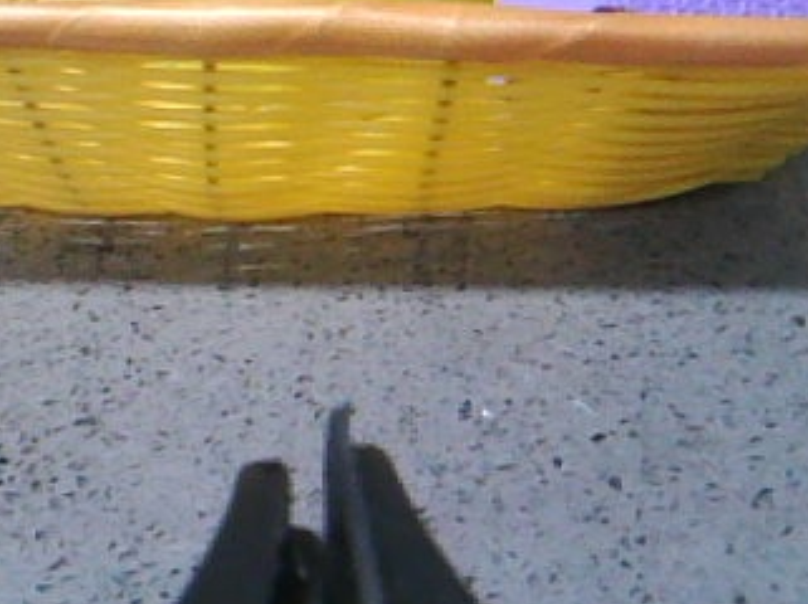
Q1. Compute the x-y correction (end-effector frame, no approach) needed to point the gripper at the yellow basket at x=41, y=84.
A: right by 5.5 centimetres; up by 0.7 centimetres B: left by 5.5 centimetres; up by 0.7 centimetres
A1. B

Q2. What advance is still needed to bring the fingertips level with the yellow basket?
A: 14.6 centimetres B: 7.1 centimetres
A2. A

